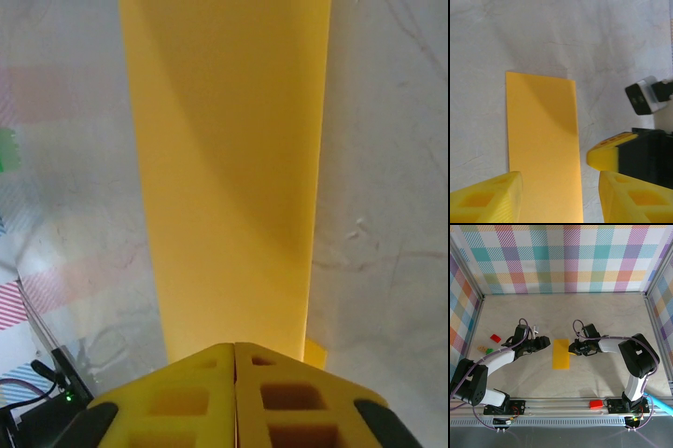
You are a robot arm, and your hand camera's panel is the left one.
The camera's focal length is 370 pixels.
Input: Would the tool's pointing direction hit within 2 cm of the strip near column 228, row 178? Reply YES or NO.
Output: NO
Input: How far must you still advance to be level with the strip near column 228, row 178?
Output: 0.040 m
